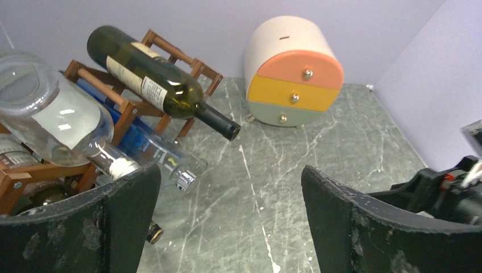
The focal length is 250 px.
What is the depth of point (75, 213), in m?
0.07
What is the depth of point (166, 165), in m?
0.41
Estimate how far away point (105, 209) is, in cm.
8.6
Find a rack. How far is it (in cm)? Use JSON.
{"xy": [15, 177], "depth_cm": 26.9}
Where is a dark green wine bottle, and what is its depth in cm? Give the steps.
Position in the image: (161, 82)
Endpoints: (151, 103), (176, 66)
Span in pixels = √((176 − 151)² + (103 − 66)²) = 45 px
Physical span ≈ 7.0 cm
Distance from the camera = focal length × physical span ÷ span in pixels = 250 × 7.0 ÷ 45 = 38.9 cm
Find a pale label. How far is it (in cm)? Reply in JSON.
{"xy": [117, 70], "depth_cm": 39.7}
